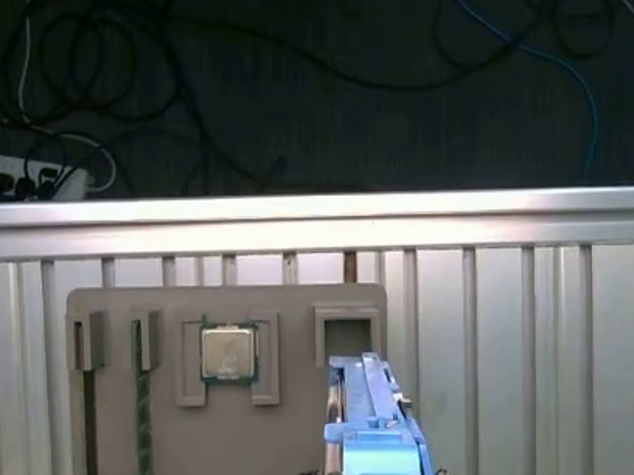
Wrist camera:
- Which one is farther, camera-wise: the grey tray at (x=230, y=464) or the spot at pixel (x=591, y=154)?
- the spot at pixel (x=591, y=154)
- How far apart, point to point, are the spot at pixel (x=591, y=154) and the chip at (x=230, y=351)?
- 107.6 centimetres
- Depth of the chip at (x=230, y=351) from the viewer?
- 38.5 centimetres
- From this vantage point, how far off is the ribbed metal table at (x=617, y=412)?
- 40.4 centimetres
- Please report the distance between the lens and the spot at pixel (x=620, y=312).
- 40.6 centimetres
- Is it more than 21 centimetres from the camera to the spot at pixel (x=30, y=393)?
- yes
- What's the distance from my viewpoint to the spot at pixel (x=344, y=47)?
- 123.2 centimetres
